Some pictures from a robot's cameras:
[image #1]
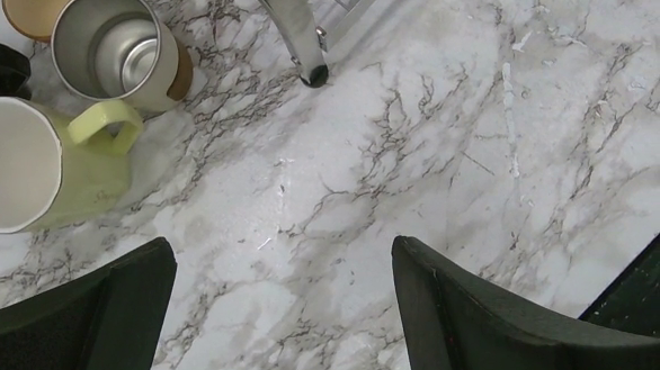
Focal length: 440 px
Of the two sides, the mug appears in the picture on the left.
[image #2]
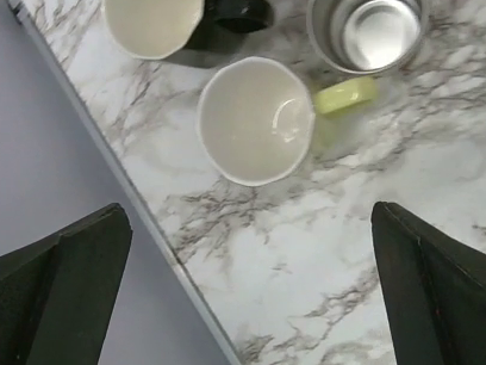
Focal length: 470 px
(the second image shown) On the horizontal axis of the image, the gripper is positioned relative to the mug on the right.
